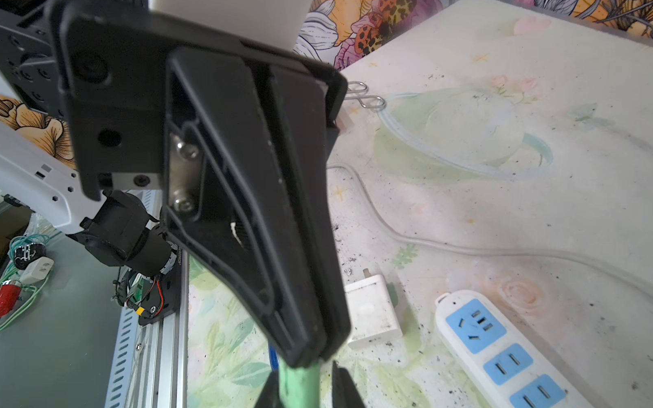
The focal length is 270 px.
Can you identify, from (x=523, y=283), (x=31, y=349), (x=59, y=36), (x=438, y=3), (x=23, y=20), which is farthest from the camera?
(x=438, y=3)

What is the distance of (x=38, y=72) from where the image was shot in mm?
147

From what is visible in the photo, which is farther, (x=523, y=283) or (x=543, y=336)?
(x=523, y=283)

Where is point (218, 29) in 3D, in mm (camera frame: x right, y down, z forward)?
(-37, -56, 96)

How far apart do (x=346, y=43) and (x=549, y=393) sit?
671mm

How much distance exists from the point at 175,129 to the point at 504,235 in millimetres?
337

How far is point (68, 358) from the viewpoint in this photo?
416 mm

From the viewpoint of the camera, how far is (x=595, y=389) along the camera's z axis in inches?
8.64

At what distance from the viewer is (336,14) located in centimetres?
62.2

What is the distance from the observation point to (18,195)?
0.947 ft

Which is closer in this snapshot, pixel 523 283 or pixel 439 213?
pixel 523 283

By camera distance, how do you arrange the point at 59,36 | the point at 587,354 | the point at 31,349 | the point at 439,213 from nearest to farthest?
the point at 59,36 < the point at 587,354 < the point at 439,213 < the point at 31,349

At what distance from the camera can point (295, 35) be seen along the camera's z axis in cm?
10.9

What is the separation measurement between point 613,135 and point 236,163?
44.7 centimetres

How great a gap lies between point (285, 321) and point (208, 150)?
0.048 metres

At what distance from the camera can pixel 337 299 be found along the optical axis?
6.7 centimetres

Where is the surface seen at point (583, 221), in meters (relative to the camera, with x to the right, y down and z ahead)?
(0.260, 0.018, 0.296)

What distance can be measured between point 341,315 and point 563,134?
42.7 centimetres

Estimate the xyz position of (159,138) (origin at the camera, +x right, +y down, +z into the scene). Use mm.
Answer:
(-60, -22, 96)

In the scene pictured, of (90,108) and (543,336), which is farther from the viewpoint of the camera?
(543,336)

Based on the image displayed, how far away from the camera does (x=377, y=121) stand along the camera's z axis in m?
0.500

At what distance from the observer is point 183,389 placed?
323 mm

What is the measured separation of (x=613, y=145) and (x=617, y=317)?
192 mm
